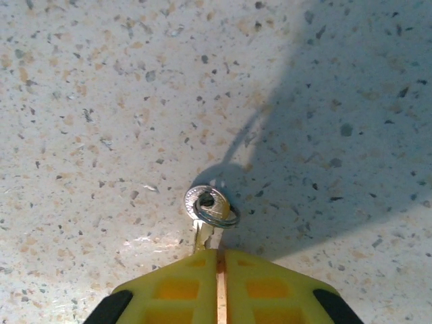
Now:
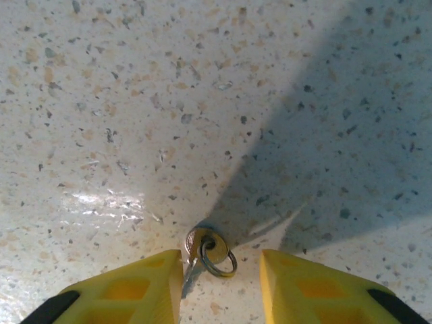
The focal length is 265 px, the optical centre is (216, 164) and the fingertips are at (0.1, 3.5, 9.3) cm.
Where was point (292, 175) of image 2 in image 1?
[273, 102]
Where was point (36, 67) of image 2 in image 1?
[12, 70]
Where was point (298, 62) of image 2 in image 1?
out of view
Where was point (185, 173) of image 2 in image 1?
[165, 132]
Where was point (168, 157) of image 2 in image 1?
[144, 120]
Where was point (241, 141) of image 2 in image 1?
[209, 82]
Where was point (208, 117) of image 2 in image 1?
[170, 68]
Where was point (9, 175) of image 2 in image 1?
[15, 180]
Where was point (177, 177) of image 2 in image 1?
[158, 138]
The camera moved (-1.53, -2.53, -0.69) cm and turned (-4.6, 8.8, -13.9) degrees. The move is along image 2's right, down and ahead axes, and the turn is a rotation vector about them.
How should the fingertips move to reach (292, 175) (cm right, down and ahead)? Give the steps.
Match in image 1: (273, 102)
Lens distortion: small
Without the rotation = (273, 102) rotated by (4.6, -8.8, 13.9) degrees = (248, 92)
Shift in y = 92 - 175 = -83 px
Pixels from centre = 92 - 164 = -72 px
Depth = (focal length · move down - pixels from centre · move ahead) / shift = (265 · (-2.53) - (-72) · (-0.69)) / (-83) = (-670.45 - 49.68) / (-83) = -720.13 / (-83) = 8.7 cm
Right of the camera = (x - centre x) · depth / focal length = (292 - 216) · 8.7 / 265 = 2.5 cm
Down from the camera = (y - centre y) · depth / focal length = (175 - 164) · 8.7 / 265 = 0.4 cm
From the fingertips = (right, down, depth) - fingertips = (2.5, 0.4, 8.7) - (0.1, 3.5, 9.3) = (2.4, -3.1, -0.6) cm
Is that point where the fingertips would close? no
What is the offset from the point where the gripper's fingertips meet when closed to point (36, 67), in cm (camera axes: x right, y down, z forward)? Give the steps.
Match in image 1: (12, 70)
Lens distortion: small
Without the rotation = (12, 70) rotated by (4.6, -8.8, 13.9) degrees = (-34, -32)
Shift in y = -32 - 67 = -99 px
Pixels from centre = -32 - 164 = -196 px
Depth = (focal length · move down - pixels from centre · move ahead) / shift = (265 · (-2.53) - (-196) · (-0.69)) / (-99) = (-670.45 - 135.24) / (-99) = -805.69 / (-99) = 8.1 cm
Right of the camera = (x - centre x) · depth / focal length = (36 - 216) · 8.1 / 265 = -5.5 cm
Down from the camera = (y - centre y) · depth / focal length = (67 - 164) · 8.1 / 265 = -3.0 cm
From the fingertips = (right, down, depth) - fingertips = (-5.5, -3.0, 8.1) - (0.1, 3.5, 9.3) = (-5.6, -6.5, -1.2) cm
Is that point where the fingertips would close? no
